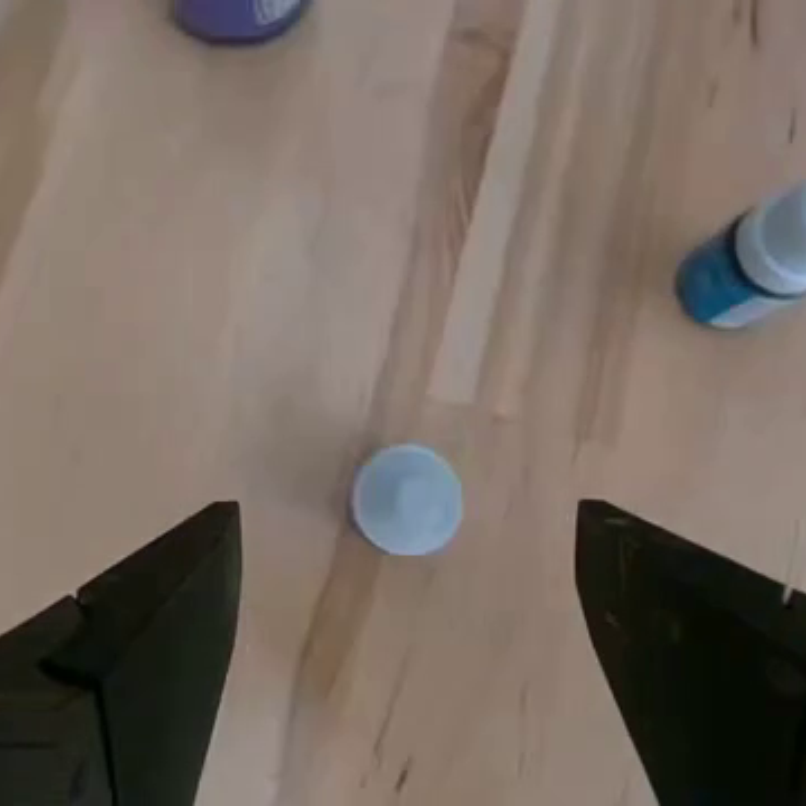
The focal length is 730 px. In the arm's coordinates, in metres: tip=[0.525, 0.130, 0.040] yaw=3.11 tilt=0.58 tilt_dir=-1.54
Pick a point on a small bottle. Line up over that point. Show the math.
Small bottle: pixel (404, 498)
Going straight down, the gripper lands at: (410, 529)
Error right in the picture ≈ -0.001 m
Error up in the picture ≈ 0.005 m
Picture right, in the arm's axes = (cos(yaw), sin(yaw)) = (cos(3.11), sin(3.11)) = (-1.000, 0.032)
Picture up, in the arm's axes = (-sin(yaw), cos(yaw)) = (-0.032, -1.000)
Move = error right × picture right + error up × picture up = -0.001 × (-1.000, 0.032) + 0.005 × (-0.032, -1.000) = (0.001, -0.005) m
Goal = tip + move = (0.525, 0.130) + (0.001, -0.005) = (0.526, 0.125) m
Length of the move = √(0.001² + (-0.005)²) = 0.005 m
Lined up before the move (within 0.02 m)? 0.005 < 0.02, so yes
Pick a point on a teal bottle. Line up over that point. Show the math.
Teal bottle: pixel (784, 242)
Going straight down, the gripper lands at: (410, 529)
Error right in the picture ≈ 0.064 m
Error up in the picture ≈ 0.047 m
Picture right, in the arm's axes = (cos(yaw), sin(yaw)) = (cos(3.11), sin(3.11)) = (-1.000, 0.032)
Picture up, in the arm's axes = (-sin(yaw), cos(yaw)) = (-0.032, -1.000)
Move = error right × picture right + error up × picture up = 0.064 × (-1.000, 0.032) + 0.047 × (-0.032, -1.000) = (-0.066, -0.045) m
Goal = tip + move = (0.525, 0.130) + (-0.066, -0.045) = (0.459, 0.085) m
Length of the move = √((-0.066)² + (-0.045)²) = 0.080 m
Lined up before the move (within 0.02 m)? 0.080 ≥ 0.02, so no
